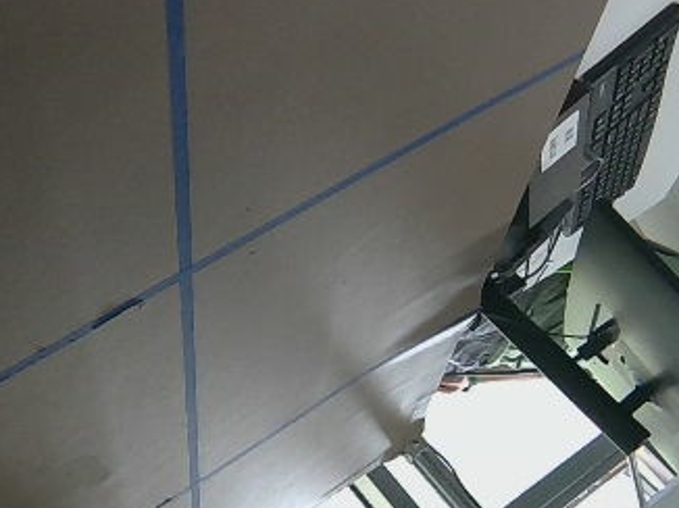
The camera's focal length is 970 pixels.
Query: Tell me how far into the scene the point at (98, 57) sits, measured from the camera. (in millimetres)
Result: About 462mm
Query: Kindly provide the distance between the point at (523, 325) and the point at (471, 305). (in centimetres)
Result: About 16.0cm
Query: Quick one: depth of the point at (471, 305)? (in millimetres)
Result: About 1143mm
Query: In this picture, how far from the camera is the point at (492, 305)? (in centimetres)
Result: About 129.1cm
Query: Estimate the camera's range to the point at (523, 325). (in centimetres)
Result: About 127.4cm
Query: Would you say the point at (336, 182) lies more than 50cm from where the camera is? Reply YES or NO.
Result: YES
